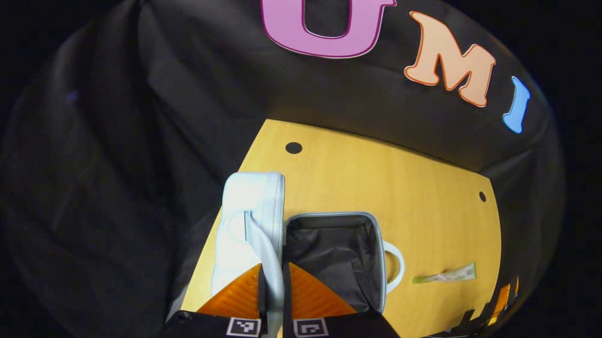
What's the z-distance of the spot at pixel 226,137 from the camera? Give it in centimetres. 80.2 centimetres
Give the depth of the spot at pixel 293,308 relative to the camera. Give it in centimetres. 7.1 centimetres
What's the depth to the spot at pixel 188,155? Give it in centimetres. 74.8 centimetres
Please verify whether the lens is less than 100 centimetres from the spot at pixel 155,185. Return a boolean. True
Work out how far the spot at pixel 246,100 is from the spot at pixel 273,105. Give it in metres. 0.099 metres
